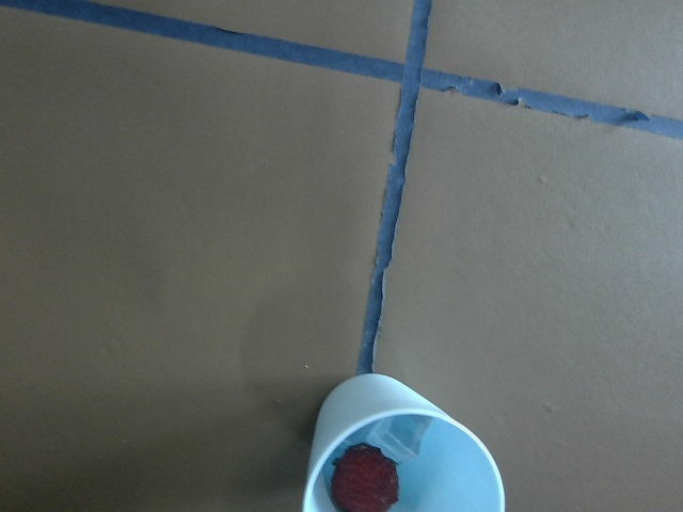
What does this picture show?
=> It shows a pale cup holding a red berry-like object and a clear piece, on a brown surface marked with crossing strips of blue tape.
how far away is the strawberry at [365, 479] from the camera in this shot
In cm, please.
=> roughly 23.8 cm
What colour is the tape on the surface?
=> The tape is blue.
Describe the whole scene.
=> A pale cup stands near the bottom of the view on a plain brown surface, with a dark red, bumpy, berry-like object and a clear, ice-like piece inside it. Strips of blue tape with ragged edges cross on the surface, one of them running down to the cup. The rest of the surface is mostly bare and dimly lit.
